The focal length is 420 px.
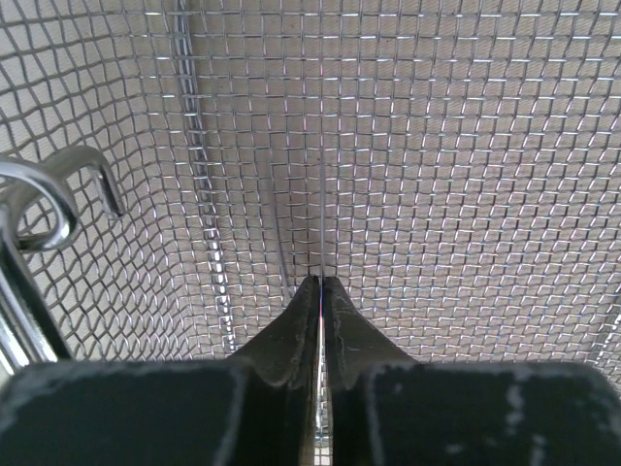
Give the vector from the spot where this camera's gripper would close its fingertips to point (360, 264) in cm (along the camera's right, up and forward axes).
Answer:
(1.4, 0.7, 0.1)

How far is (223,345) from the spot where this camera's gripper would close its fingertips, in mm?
55

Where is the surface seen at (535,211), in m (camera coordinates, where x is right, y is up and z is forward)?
(0.075, 0.007, 0.136)

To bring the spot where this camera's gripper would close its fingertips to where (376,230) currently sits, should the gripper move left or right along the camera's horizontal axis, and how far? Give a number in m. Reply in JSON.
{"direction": "right", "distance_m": 0.019}

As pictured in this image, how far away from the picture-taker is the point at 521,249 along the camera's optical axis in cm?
14.5

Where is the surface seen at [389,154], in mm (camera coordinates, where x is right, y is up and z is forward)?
(24, 24, 127)

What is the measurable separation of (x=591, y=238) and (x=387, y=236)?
0.07 metres

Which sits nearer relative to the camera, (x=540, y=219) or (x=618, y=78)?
(x=618, y=78)

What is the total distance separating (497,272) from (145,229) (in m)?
0.12

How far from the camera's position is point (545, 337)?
167 mm

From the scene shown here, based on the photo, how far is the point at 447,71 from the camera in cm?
11.4

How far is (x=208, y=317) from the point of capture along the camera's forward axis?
166mm

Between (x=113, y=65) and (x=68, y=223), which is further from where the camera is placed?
(x=113, y=65)

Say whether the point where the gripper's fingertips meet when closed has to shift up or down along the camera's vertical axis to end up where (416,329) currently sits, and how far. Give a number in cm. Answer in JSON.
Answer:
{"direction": "down", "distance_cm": 2.1}

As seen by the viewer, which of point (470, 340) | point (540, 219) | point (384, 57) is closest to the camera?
point (384, 57)

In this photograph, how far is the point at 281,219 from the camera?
0.14 metres

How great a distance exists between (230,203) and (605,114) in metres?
0.12

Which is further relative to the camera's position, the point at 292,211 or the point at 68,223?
the point at 292,211

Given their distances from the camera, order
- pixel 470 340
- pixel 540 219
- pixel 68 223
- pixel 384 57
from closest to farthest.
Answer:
1. pixel 68 223
2. pixel 384 57
3. pixel 540 219
4. pixel 470 340

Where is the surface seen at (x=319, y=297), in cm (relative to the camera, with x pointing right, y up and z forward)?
(0.3, -1.9, 12.0)

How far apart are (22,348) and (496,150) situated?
12.9cm

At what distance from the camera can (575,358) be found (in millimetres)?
174

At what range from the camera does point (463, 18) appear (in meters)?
0.11

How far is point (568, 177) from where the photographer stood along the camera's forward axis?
12.9 centimetres

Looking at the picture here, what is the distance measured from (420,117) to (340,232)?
46 mm

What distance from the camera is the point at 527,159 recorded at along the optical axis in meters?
0.13

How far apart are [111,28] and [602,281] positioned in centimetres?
18.1
